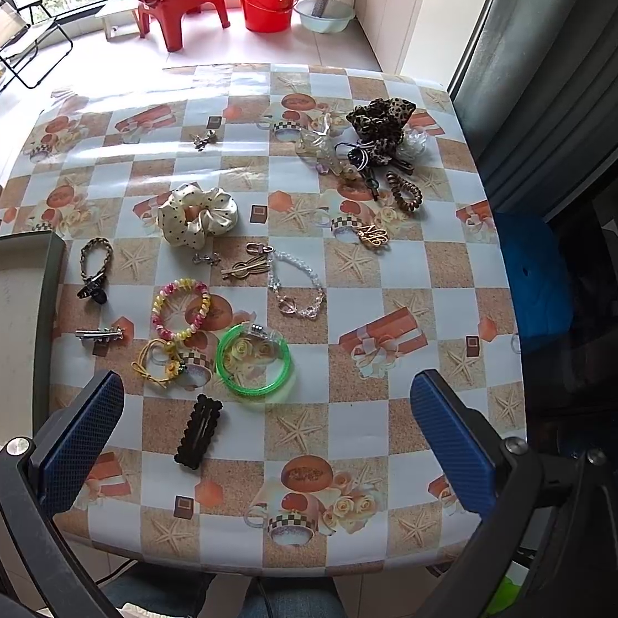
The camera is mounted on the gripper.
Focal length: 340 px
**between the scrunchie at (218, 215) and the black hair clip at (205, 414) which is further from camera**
scrunchie

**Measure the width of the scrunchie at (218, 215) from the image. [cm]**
6.8

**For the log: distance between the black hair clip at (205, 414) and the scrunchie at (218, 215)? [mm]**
226

